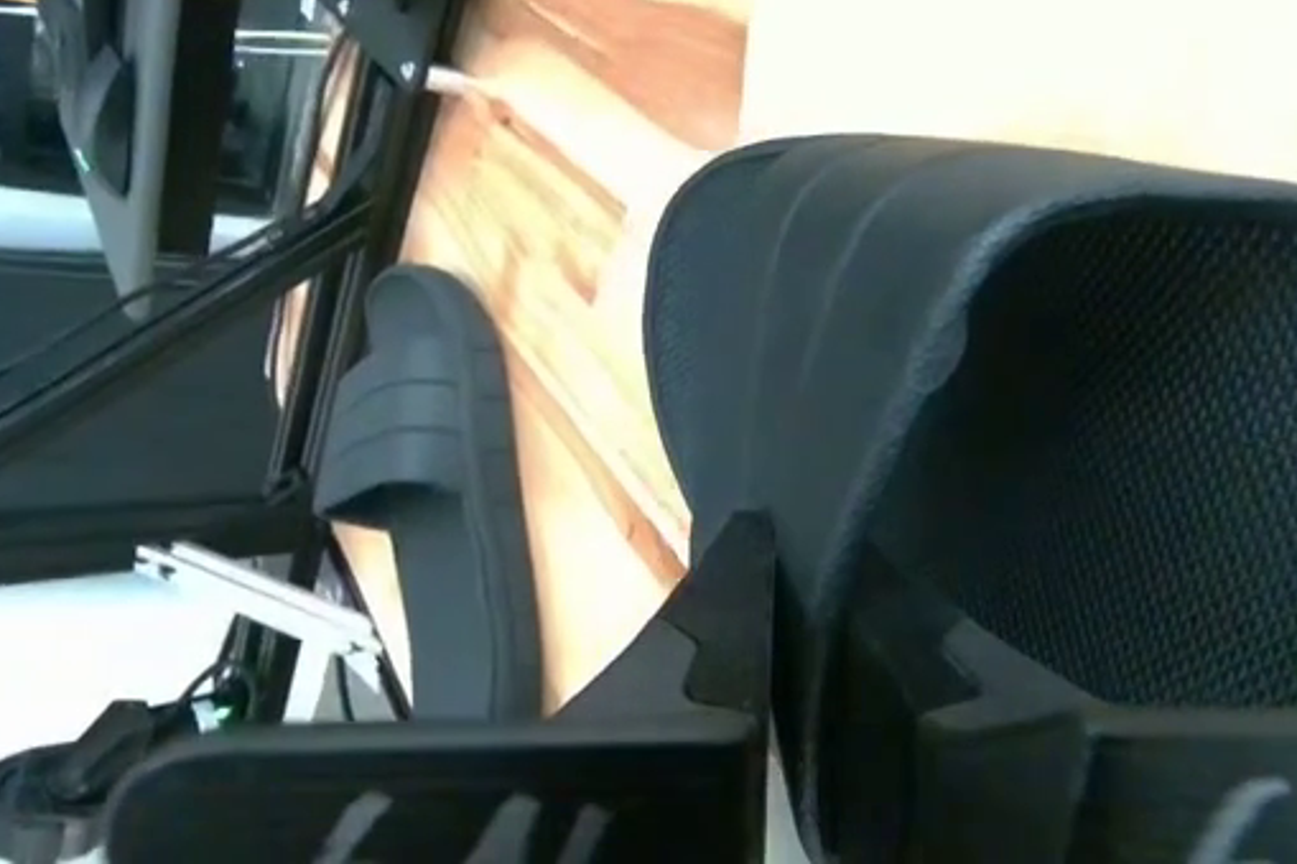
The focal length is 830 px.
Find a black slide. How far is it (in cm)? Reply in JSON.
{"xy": [419, 467], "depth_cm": 34.0}
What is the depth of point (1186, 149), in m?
0.13
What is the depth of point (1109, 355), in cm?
11.3
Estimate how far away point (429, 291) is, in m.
0.38
